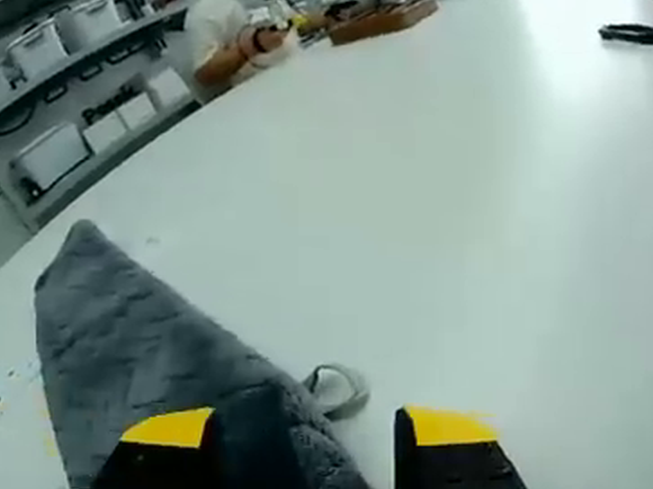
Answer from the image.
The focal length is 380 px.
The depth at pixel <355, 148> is 35.9 centimetres.
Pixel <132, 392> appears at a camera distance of 17.5 centimetres.
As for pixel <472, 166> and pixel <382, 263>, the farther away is pixel <472, 166>.
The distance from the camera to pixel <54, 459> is 16.8 centimetres.
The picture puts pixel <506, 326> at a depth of 15.2 centimetres.
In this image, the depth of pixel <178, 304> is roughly 22.1 centimetres.
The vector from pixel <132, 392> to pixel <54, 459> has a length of 8.9 centimetres.
